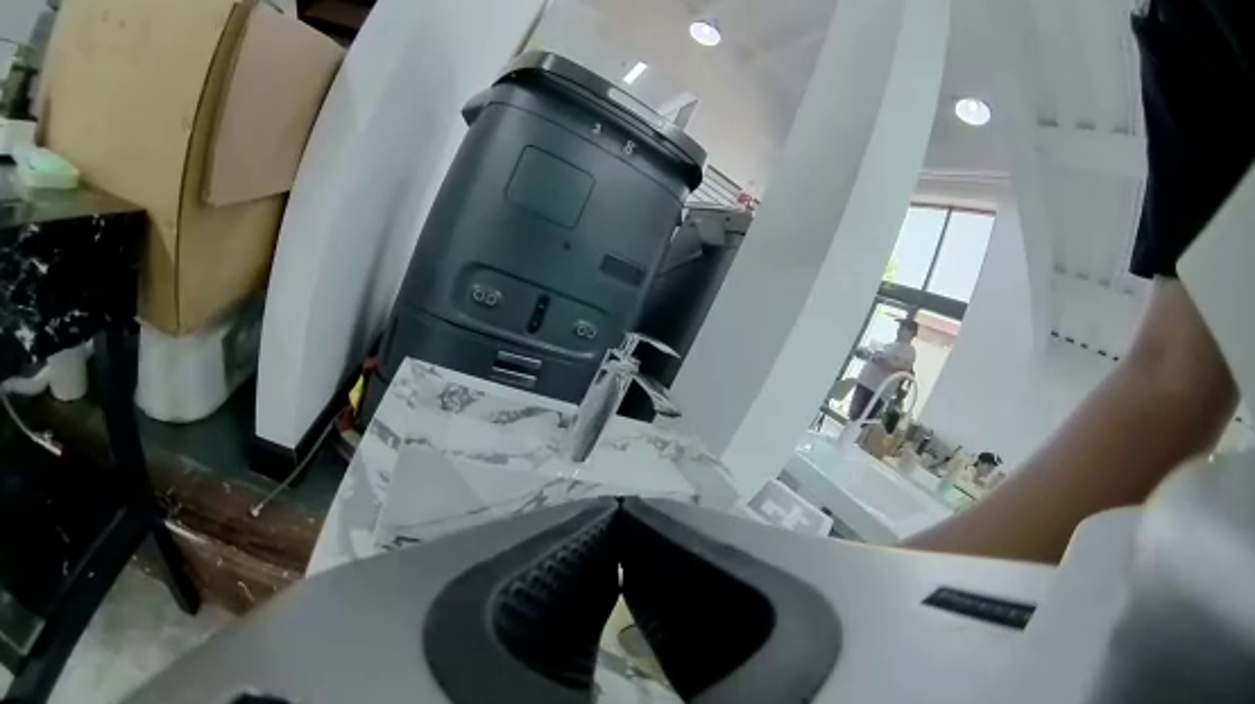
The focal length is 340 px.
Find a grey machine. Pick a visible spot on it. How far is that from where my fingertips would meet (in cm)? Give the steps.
Where the fingertips would meet: pixel (639, 488), depth ≈ 11.0 cm
Grey machine: pixel (560, 236), depth ≈ 68.3 cm
Ahead = object depth - fingertip depth = 68.3 - 11.0 = 57.3 cm
Right of the fingertips ≈ -12.2 cm
Down from the fingertips ≈ -24.8 cm
Total distance = √(ahead² + right² + down²) = √(57.3² + (-12.2)² + (-24.8)²) = 63.6 cm
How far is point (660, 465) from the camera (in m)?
0.49
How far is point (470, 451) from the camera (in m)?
0.33
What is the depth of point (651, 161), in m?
0.71
